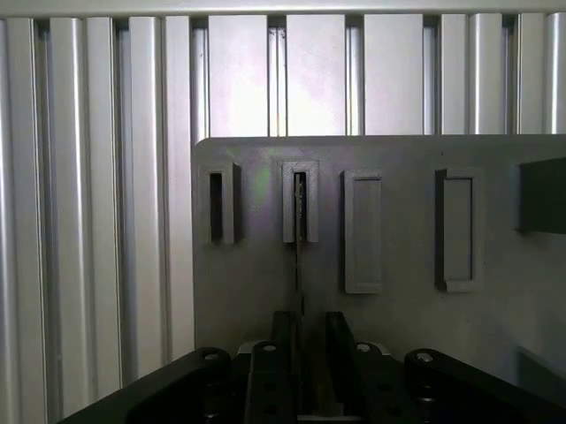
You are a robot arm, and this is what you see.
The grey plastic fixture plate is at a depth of 7 inches.
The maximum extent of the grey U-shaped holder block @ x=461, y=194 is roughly 2 inches.
